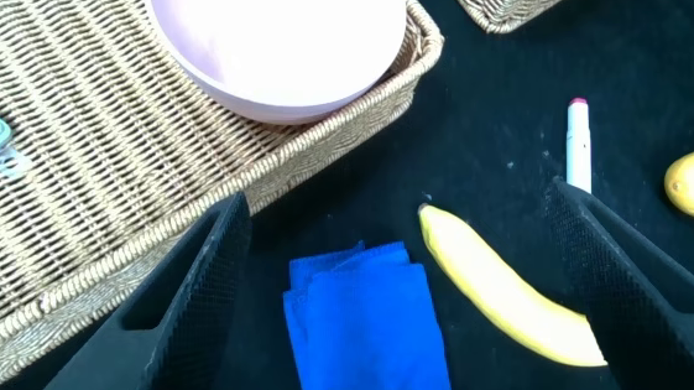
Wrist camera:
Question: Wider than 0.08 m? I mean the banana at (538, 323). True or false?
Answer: false

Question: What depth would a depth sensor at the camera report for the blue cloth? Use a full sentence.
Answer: The blue cloth lies at roughly 0.233 m from the camera.

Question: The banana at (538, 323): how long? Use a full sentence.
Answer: The estimated length of the banana at (538, 323) is 0.150 m.

